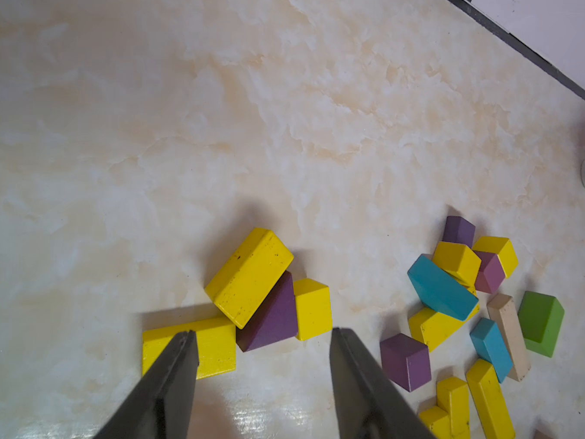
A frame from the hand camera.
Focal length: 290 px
If the two were slid sideways, each keeping its distance from the camera, until they overlapped in the picture, which of the yellow cube at pixel x=311, y=293 or the yellow building block at pixel x=490, y=244 would be on top?
1) the yellow building block
2) the yellow cube
Answer: 2) the yellow cube
If the gripper moved right, as seen from its wrist camera, would that carry it toward the yellow building block at pixel x=490, y=244?
1) no
2) yes
Answer: 2) yes
Is the purple cube at pixel x=406, y=363 neither right of the centre nor in the exact middle of the photo?
1) yes
2) no
Answer: 2) no
Reading the image from left to right, which do you come to first, the yellow cube at pixel x=311, y=293 or the purple cube at pixel x=406, y=363?
1) the purple cube
2) the yellow cube
Answer: 2) the yellow cube
A person stands opposite the camera, facing it. Is 'reach left from the yellow cube at pixel x=311, y=293' the right advice for getting the yellow building block at pixel x=490, y=244?
1) yes
2) no
Answer: 1) yes
With a depth crop keeping only points closer than some threshold, which of the yellow cube at pixel x=311, y=293 or the yellow building block at pixel x=490, y=244 could be kept while the other is removed?
1) the yellow building block
2) the yellow cube
Answer: 2) the yellow cube
